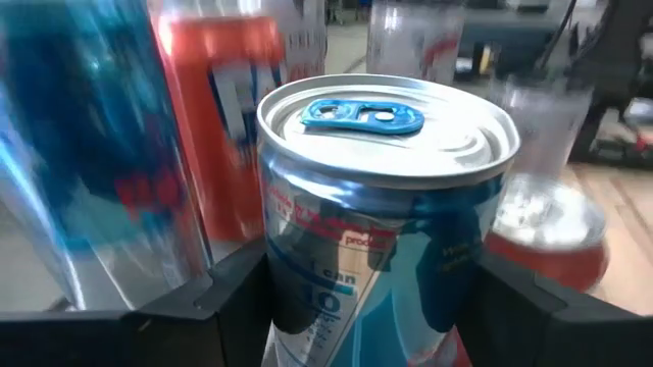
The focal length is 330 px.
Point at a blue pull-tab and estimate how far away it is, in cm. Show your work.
Pixel: (380, 117)
Edge pixels: (302, 113), (423, 120)
Size in the image = √((423 − 302)² + (120 − 113)²) = 121 px
Real size ≈ 2.3 cm
Depth = focal length × real size / size in the image = 330 × 2.3 / 121 = 6.3 cm
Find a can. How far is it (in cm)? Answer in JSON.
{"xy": [389, 148], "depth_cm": 5.5}
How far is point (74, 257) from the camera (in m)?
0.098
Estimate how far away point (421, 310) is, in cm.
6.5
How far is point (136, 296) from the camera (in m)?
0.113
